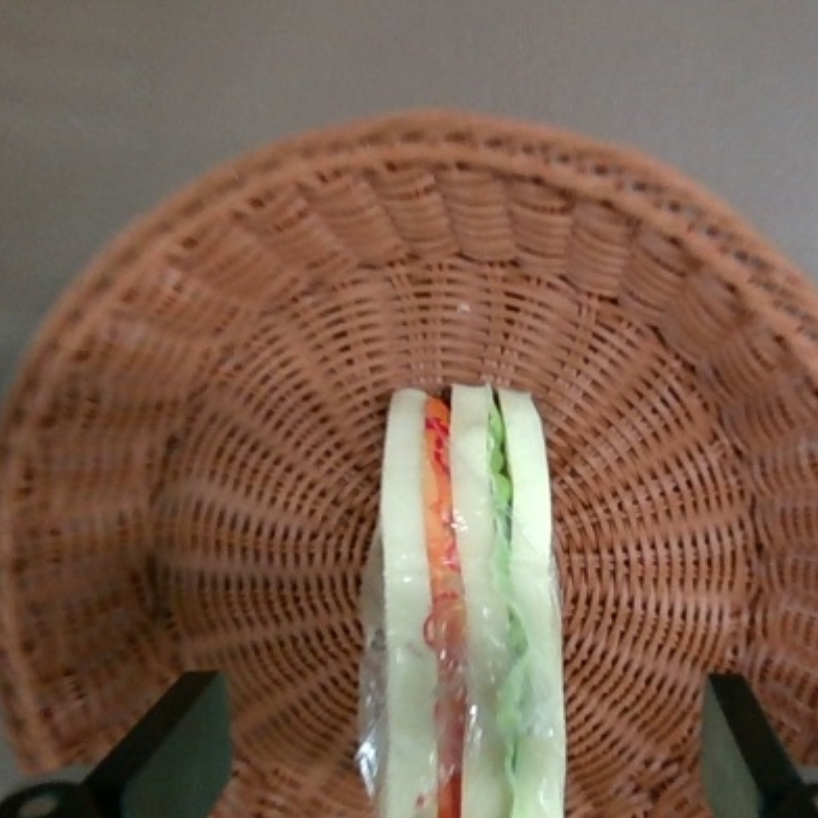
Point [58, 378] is 5.0 centimeters above the table.
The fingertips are 13.6 centimeters off the table.
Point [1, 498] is 5.2 centimeters above the table.
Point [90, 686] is 3.4 centimeters above the table.
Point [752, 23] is 0.0 centimeters above the table.
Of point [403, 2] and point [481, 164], point [403, 2] is lower.
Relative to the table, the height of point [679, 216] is 5.4 centimeters.
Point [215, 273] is 3.6 centimeters above the table.
